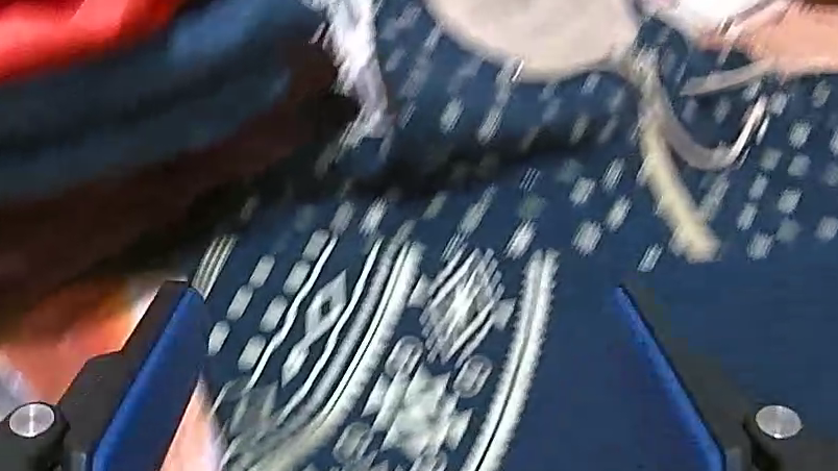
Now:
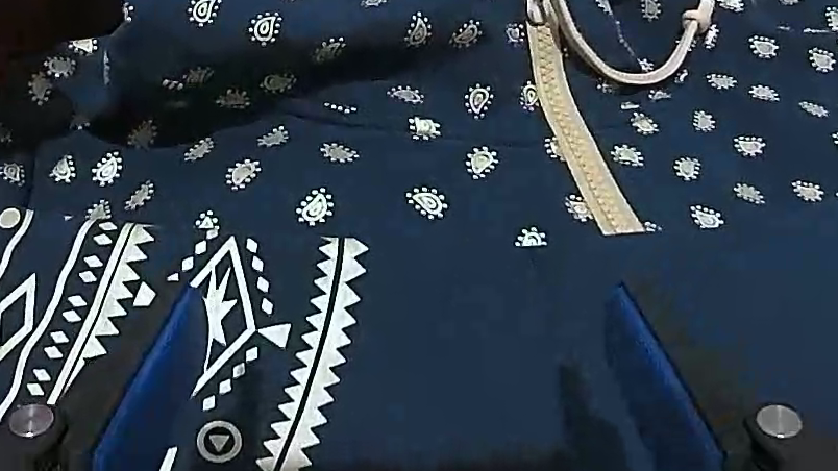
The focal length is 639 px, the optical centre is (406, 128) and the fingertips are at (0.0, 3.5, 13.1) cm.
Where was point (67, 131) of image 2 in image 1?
[339, 190]
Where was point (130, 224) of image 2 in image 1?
[408, 244]
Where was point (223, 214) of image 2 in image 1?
[463, 241]
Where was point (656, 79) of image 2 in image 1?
[723, 164]
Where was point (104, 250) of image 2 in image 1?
[390, 261]
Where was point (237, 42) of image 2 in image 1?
[469, 137]
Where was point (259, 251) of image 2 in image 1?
[495, 255]
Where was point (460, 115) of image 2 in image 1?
[601, 188]
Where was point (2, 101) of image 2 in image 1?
[295, 168]
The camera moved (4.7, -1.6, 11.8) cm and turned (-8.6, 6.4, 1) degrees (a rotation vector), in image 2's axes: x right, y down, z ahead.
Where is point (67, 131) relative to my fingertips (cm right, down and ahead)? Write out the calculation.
In image 1: (339, 190)
Lens distortion: too large to triangulate
Depth by eye ≈ 19.2 cm
Right of the camera ≈ -11.3 cm
Down from the camera ≈ 0.1 cm
From the fingertips = (right, down, depth) - fingertips = (-11.3, 0.1, 19.2) - (0.0, 3.5, 13.1) = (-11.3, -3.4, 6.1) cm
Between the fingers? no
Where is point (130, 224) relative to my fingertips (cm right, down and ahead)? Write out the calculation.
In image 1: (408, 244)
Lens distortion: too large to triangulate
Depth by eye ≈ 17.5 cm
Right of the camera ≈ -8.1 cm
Down from the camera ≈ 2.9 cm
From the fingertips = (right, down, depth) - fingertips = (-8.1, 2.9, 17.5) - (0.0, 3.5, 13.1) = (-8.1, -0.6, 4.4) cm
Between the fingers? no
